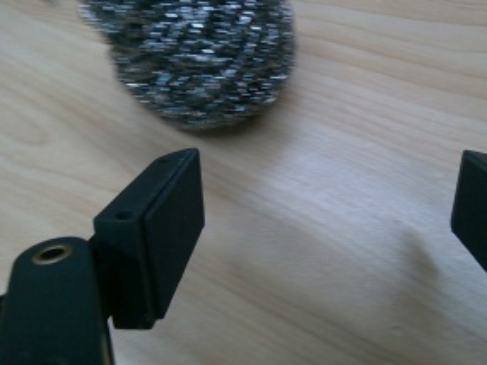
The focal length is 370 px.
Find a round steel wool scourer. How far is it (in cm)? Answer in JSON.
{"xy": [190, 12], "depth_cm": 9.8}
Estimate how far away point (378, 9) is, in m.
0.166
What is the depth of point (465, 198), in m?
0.088
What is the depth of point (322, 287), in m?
0.110
